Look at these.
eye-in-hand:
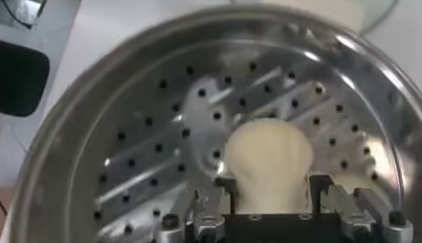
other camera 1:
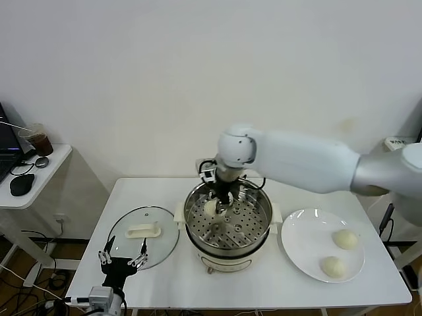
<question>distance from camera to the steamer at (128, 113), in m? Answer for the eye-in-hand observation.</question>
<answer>0.293 m</answer>
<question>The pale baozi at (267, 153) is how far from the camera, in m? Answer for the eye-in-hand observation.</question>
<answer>0.226 m</answer>
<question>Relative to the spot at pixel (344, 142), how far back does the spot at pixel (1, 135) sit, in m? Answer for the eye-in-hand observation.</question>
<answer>0.672 m</answer>
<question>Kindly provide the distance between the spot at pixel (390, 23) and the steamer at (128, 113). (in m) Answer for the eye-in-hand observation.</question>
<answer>0.365 m</answer>
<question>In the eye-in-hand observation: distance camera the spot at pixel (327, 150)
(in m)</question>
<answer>0.291 m</answer>
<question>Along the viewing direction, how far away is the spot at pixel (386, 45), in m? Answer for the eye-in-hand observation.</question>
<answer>0.436 m</answer>
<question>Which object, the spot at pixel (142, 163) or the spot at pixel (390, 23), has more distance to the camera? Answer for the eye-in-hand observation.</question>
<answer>the spot at pixel (390, 23)</answer>
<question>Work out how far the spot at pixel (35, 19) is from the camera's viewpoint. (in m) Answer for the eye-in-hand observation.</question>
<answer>1.002 m</answer>
